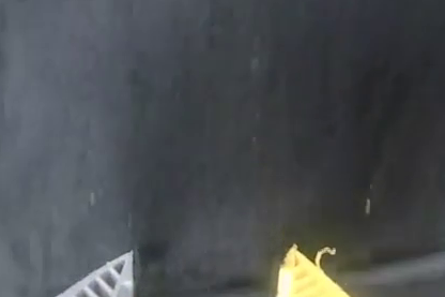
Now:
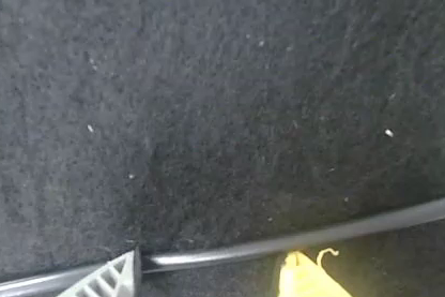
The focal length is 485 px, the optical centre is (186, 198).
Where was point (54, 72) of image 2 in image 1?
[53, 149]
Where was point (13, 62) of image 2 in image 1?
[14, 141]
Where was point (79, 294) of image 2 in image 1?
on the gripper
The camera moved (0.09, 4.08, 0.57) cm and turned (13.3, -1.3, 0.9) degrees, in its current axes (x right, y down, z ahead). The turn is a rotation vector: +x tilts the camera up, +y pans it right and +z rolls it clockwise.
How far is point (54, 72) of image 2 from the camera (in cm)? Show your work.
Match in image 1: (53, 149)
Lens distortion: small
Without the rotation = (53, 149) rotated by (-13.3, 1.3, -0.9) degrees = (64, 264)
Shift in y = 264 - 72 = 192 px
Pixels from centre = 264 - 198 = 66 px
Depth = (focal length × move down - pixels from centre × move ahead) / shift = (485 × 4.08 - 66 × 0.57) / 192 = (1978.8 - 37.62) / 192 = 1941.18 / 192 = 10.1 cm
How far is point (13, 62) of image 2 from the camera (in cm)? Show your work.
Match in image 1: (14, 141)
Lens distortion: small
Without the rotation = (14, 141) rotated by (-13.3, 1.3, -0.9) degrees = (26, 257)
Shift in y = 257 - 62 = 195 px
Pixels from centre = 257 - 198 = 59 px
Depth = (focal length × move down - pixels from centre × move ahead) / shift = (485 × 4.08 - 59 × 0.57) / 195 = (1978.8 - 33.63) / 195 = 1945.17 / 195 = 10.0 cm
